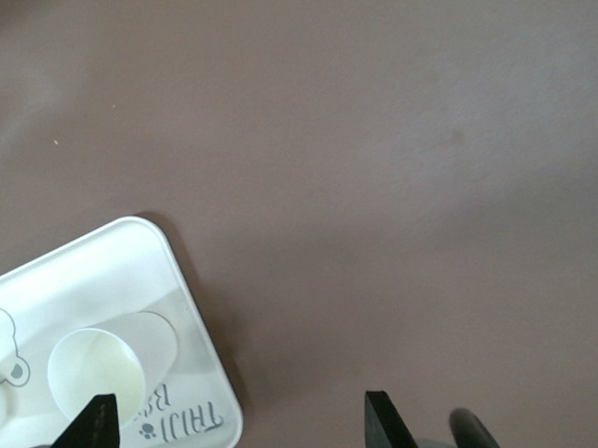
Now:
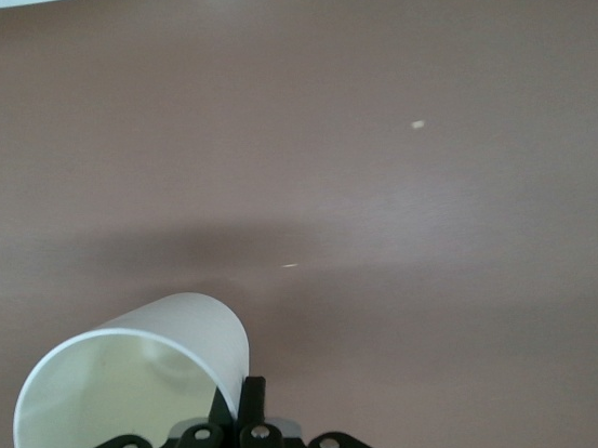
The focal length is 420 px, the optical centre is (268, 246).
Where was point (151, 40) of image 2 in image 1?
out of view
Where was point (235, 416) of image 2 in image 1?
on the gripper
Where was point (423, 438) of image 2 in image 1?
out of view
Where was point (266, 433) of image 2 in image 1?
on the gripper
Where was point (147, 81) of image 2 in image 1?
out of view
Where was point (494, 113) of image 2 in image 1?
out of view
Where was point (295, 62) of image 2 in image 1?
out of view
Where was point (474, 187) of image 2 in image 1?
out of view
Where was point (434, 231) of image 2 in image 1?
out of view
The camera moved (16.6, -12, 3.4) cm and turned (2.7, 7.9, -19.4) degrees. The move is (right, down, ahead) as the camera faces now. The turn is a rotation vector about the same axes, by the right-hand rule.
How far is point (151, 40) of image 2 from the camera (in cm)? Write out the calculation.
In image 1: out of view, so can't triangulate
Depth: about 29.1 cm
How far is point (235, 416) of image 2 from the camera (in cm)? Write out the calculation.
In image 1: it moves with the camera, so can't triangulate
Depth: about 13.3 cm
